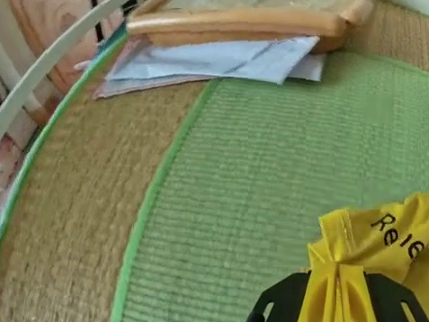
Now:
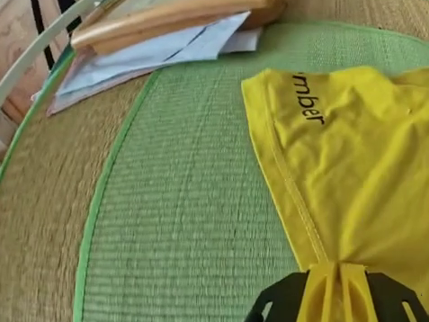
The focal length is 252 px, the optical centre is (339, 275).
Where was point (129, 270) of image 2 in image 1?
[178, 288]
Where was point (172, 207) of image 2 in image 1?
[226, 234]
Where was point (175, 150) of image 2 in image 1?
[233, 175]
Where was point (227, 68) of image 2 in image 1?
[288, 95]
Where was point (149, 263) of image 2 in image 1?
[199, 286]
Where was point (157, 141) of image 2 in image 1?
[214, 161]
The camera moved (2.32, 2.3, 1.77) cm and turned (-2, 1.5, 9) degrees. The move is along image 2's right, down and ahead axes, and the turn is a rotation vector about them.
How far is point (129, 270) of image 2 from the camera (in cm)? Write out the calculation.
Same point in image 1: (178, 288)
Lens distortion: too large to triangulate
Depth ≈ 12.5 cm
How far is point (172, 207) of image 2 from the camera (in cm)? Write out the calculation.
Same point in image 1: (226, 234)
Lens distortion: too large to triangulate
Depth ≈ 13.7 cm
